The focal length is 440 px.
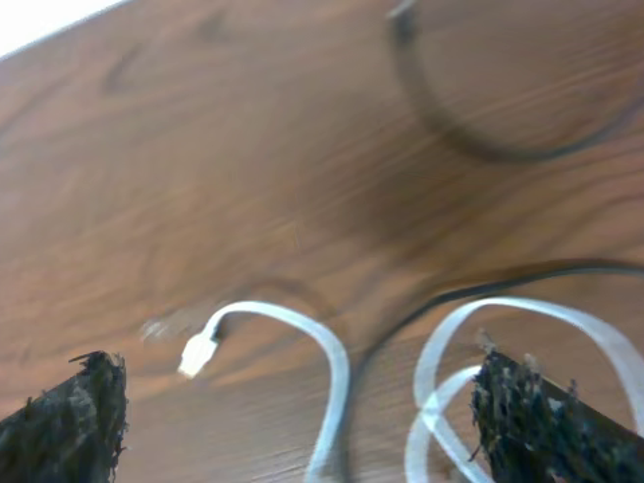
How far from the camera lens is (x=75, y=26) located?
0.389m

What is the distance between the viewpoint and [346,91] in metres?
0.303

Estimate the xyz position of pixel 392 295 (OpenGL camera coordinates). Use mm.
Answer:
(40, -31, -256)

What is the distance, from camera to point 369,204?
0.275 meters

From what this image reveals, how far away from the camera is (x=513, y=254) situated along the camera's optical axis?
248 millimetres

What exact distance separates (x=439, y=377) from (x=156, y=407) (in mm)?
172

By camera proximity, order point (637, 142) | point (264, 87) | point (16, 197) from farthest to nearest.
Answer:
point (16, 197) > point (264, 87) > point (637, 142)

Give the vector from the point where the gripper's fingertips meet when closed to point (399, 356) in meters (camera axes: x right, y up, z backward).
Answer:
(0.049, -0.029, -0.150)

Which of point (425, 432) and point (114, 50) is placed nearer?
point (425, 432)

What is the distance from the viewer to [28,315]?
0.306 meters

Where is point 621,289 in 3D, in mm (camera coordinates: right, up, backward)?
(152, -24, -233)

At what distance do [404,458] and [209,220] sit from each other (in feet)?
0.615

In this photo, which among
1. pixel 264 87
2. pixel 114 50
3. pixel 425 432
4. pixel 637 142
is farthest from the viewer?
pixel 114 50

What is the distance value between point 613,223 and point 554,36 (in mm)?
125

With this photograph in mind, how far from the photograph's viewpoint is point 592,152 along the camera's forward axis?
25.6 centimetres

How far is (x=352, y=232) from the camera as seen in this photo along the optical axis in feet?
0.893

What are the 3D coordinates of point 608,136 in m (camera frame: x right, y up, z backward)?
(0.161, 0.060, -0.257)

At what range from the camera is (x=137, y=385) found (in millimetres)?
272

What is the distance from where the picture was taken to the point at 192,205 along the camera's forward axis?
0.303 m

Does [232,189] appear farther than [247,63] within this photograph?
No

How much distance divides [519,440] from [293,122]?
0.843 feet

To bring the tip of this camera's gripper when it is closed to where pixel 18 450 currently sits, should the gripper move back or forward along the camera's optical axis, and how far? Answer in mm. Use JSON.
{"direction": "back", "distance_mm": 33}

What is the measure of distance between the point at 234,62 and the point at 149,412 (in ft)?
0.850

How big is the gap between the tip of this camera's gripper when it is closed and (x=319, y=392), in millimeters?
162

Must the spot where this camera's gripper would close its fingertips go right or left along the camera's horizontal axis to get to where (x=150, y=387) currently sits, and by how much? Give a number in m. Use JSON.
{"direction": "left", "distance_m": 0.102}

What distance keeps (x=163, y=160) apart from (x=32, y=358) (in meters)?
0.171

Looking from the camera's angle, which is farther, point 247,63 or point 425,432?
point 247,63
